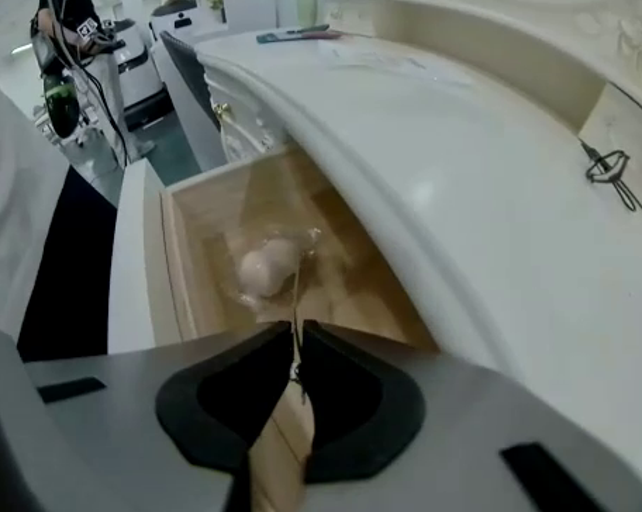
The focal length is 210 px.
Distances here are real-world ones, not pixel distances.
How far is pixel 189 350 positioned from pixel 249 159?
5.93 inches

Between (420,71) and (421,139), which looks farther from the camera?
(420,71)

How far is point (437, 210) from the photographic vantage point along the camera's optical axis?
7.1 centimetres

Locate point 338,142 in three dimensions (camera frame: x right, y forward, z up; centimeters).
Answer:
(0.9, 8.7, 5.1)

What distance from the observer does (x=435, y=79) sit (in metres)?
0.148

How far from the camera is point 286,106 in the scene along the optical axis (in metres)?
0.109

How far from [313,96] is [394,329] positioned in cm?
19.6

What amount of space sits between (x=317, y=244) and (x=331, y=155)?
0.135 meters

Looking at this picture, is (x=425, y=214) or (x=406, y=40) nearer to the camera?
(x=425, y=214)

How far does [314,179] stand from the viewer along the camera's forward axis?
22.2 cm

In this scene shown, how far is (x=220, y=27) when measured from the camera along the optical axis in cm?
53.7

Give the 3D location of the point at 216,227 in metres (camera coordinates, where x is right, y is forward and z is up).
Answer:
(-0.107, 0.200, 0.027)

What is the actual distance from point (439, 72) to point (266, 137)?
0.690 feet

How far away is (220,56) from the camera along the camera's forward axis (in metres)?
0.190

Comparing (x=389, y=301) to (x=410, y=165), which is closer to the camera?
(x=410, y=165)

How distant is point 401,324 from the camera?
0.623 ft

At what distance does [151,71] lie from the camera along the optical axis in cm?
119.5
